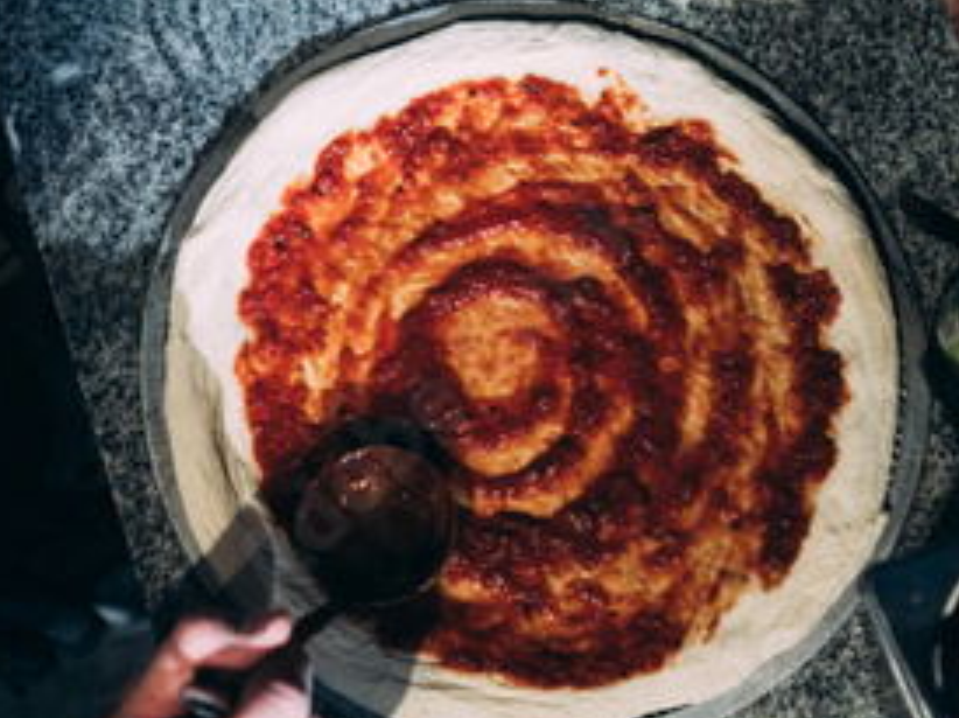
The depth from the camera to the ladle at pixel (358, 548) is 0.47 meters.
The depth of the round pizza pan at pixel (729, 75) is 0.49 meters.
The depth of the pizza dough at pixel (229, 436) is 0.49 meters.
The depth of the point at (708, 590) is 0.48 meters.
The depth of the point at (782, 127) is 0.49 meters.
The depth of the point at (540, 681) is 0.48 meters.
